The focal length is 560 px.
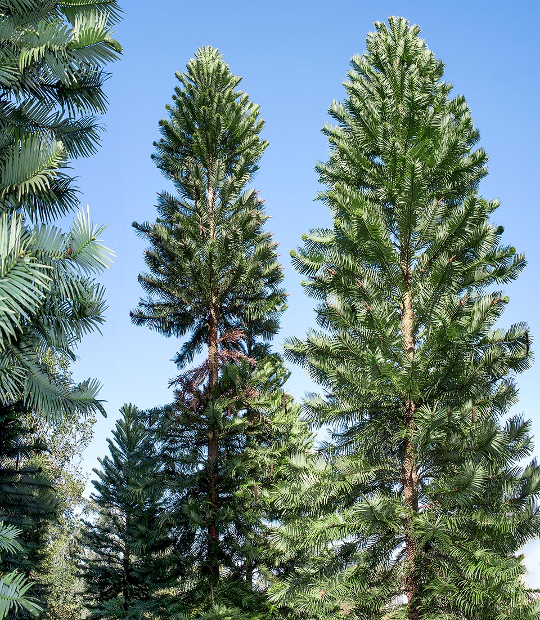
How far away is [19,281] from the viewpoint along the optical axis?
314 centimetres

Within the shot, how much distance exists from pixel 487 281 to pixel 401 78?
3.28 meters

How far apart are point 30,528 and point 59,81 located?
32.5 ft

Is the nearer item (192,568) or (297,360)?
(297,360)

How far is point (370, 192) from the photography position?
8.17 m

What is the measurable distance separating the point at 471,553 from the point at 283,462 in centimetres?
485

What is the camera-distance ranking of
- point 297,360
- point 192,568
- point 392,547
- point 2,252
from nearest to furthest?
point 2,252 → point 392,547 → point 297,360 → point 192,568

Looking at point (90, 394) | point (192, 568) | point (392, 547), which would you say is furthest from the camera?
point (192, 568)

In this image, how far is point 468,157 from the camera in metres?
7.85

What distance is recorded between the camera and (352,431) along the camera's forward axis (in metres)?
6.81

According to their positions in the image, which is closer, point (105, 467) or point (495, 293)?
point (495, 293)

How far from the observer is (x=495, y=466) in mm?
5727

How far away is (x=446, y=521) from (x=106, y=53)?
16.8 ft

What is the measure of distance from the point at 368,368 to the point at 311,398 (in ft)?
3.73

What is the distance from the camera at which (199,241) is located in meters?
11.3

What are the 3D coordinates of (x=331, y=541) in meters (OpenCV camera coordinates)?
(0.64, 2.42, 5.82)

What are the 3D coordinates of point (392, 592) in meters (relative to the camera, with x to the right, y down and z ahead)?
(1.26, 2.89, 5.70)

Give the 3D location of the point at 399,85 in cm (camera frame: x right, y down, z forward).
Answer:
(195, -339, 841)

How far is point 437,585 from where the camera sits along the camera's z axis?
17.0ft

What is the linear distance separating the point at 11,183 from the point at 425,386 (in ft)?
14.7

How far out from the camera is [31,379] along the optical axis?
3.95 metres

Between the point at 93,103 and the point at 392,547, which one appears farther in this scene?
the point at 392,547

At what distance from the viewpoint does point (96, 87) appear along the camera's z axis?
4.81m
